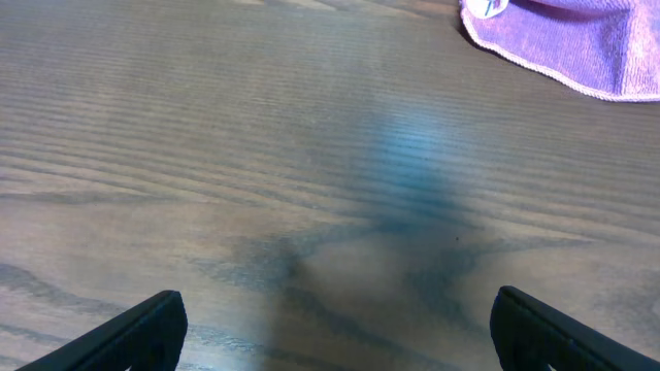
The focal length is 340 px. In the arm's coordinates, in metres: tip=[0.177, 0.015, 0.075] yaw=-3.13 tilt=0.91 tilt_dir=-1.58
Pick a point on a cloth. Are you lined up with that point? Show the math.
Cloth: at (585, 41)
Where the gripper would land, going straight down: (326, 325)
Gap right in the picture ≈ 0.192 m
Gap up in the picture ≈ 0.198 m
Picture right, in the arm's axes = (cos(yaw), sin(yaw)) = (cos(-3.13), sin(-3.13)) = (-1.000, -0.012)
Picture up, in the arm's axes = (-sin(yaw), cos(yaw)) = (0.012, -1.000)
Move = gap right × picture right + gap up × picture up = 0.192 × (-1.000, -0.012) + 0.198 × (0.012, -1.000) = (-0.190, -0.200) m
New position = tip + move = (0.177, 0.015) + (-0.190, -0.200) = (-0.013, -0.185) m
Distance to move = √((-0.190)² + (-0.200)²) = 0.276 m
Lined up (within 0.02 m)? 0.276 ≥ 0.02, so no
